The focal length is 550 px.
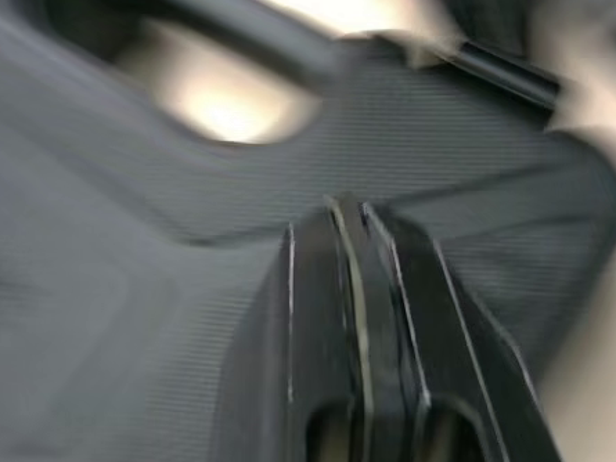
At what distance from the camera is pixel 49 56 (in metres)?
0.153

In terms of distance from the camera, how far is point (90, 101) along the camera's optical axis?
0.146 m

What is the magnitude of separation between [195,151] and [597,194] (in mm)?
95

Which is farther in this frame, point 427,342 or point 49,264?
point 49,264

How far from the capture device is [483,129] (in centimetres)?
12.5

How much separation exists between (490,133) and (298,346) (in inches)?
3.35

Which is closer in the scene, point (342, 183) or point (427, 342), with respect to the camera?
point (427, 342)

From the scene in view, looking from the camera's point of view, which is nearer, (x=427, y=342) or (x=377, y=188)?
(x=427, y=342)

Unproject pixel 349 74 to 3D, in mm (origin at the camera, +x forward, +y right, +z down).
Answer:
(134, 10, -39)

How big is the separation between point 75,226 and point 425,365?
10.6 cm

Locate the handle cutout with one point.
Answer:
(220, 111)

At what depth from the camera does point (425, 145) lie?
0.412 feet

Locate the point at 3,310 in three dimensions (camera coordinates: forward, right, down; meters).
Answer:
(0.136, -0.075, 0.020)

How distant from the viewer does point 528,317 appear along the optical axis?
11.2 centimetres

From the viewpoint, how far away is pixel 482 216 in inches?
4.63

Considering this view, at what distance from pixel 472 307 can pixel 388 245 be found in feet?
0.046

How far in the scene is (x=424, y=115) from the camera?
5.05 inches

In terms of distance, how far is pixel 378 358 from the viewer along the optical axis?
0.060 meters
